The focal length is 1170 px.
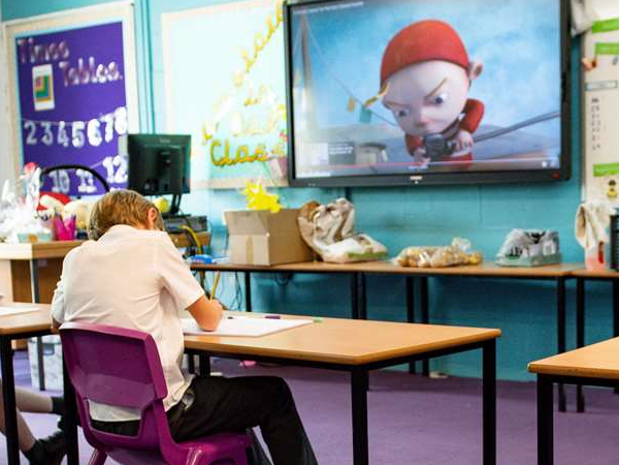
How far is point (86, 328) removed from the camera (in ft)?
9.33

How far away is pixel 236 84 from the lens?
709 cm

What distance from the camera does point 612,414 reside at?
4930mm

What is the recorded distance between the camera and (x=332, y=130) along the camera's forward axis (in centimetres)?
655

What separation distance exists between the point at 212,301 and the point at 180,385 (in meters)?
0.27

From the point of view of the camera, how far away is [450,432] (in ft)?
15.3

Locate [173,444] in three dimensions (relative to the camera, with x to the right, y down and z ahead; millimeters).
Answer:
(-329, 515, 2822)

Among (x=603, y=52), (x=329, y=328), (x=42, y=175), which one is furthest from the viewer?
(x=42, y=175)

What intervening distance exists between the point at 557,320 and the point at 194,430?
2.93 m

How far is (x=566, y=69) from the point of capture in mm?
5604

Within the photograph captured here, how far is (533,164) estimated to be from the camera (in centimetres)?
578

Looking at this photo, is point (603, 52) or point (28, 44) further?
point (28, 44)

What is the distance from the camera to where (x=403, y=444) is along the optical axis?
14.7 ft

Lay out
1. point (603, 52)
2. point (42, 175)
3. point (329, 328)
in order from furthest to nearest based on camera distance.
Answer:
point (42, 175), point (603, 52), point (329, 328)

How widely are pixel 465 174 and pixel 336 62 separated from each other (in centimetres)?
100

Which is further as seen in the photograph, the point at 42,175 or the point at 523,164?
the point at 42,175

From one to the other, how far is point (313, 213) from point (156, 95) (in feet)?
5.63

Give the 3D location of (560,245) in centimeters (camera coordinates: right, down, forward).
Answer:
(124, 7, 575)

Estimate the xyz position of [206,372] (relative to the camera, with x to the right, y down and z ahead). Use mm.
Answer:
(-325, 445, 3708)

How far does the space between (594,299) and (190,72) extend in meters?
3.00

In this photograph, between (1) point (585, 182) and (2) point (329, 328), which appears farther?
(1) point (585, 182)

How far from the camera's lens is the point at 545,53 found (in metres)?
5.68

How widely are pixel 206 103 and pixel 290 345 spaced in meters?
4.53
